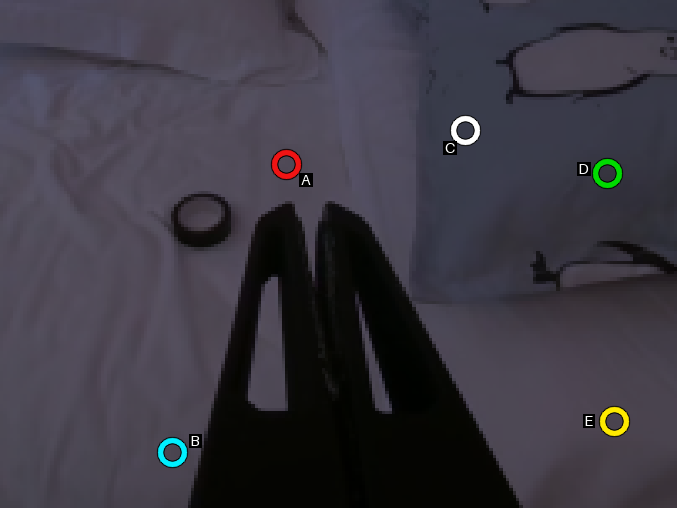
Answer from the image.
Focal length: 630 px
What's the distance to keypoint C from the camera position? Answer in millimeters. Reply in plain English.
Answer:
Around 426 millimeters.
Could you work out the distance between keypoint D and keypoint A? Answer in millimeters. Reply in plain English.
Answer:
approx 350 millimeters
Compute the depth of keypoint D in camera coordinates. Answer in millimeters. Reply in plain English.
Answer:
It's 388 millimeters away.
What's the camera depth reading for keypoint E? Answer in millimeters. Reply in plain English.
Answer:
Somewhere near 366 millimeters.
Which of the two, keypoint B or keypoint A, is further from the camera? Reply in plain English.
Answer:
Keypoint A, it's more distant.
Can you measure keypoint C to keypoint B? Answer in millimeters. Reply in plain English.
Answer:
Estimated: 288 millimeters.
